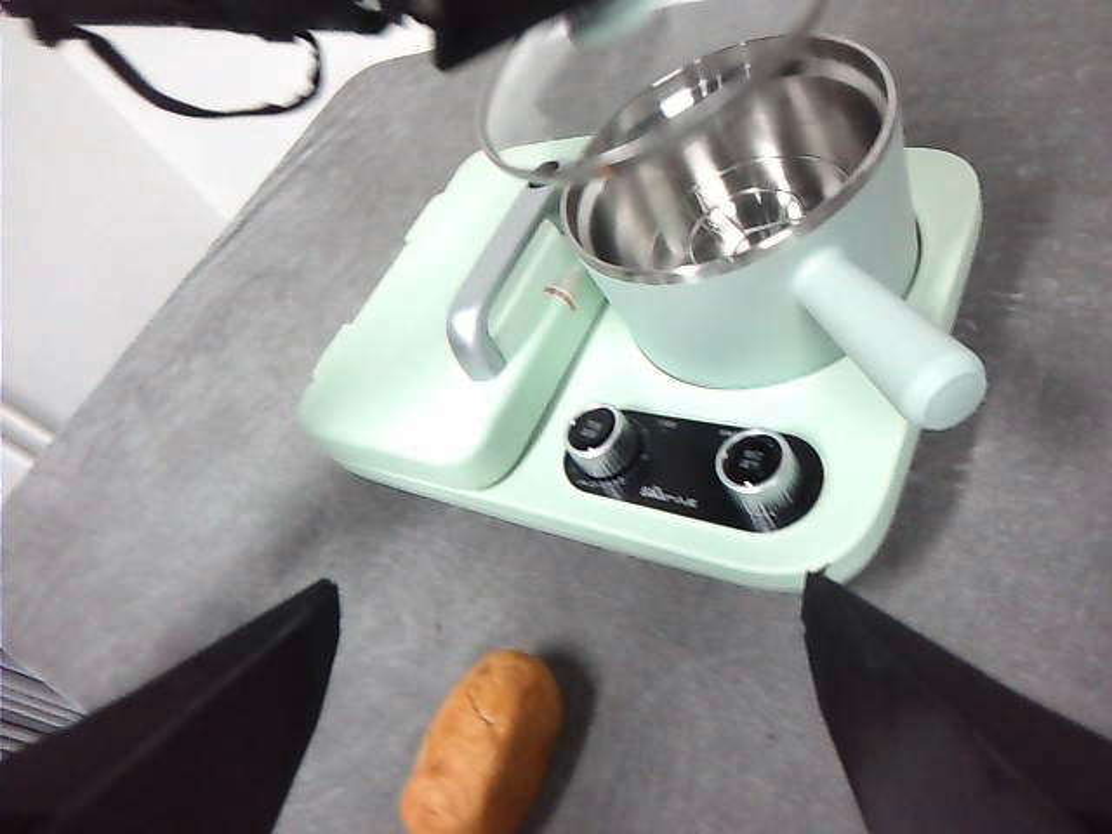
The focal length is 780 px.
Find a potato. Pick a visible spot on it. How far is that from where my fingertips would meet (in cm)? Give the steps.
Where the fingertips would meet: at (576, 602), depth: about 12.3 cm
Potato: at (483, 767), depth: about 34.2 cm
Ahead = object depth - fingertip depth = 34.2 - 12.3 = 21.9 cm
Right of the fingertips: about -3.8 cm
Down from the fingertips: about 12.4 cm
Total distance = sqrt(ahead^2 + right^2 + down^2) = sqrt(21.9^2 + (-3.8)^2 + 12.4^2) = 25.5 cm
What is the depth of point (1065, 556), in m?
0.327
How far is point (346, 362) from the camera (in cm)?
49.1
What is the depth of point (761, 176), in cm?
37.7
